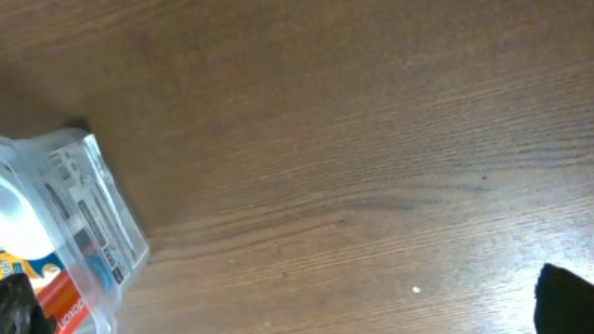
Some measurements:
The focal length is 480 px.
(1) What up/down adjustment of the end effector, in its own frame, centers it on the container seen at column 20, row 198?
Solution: Shift 6.5 cm down.
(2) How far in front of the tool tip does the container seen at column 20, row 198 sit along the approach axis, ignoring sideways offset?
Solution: 13.4 cm or so.
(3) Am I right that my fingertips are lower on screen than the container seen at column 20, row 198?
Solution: Yes.
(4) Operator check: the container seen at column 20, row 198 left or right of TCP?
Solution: My answer: left.
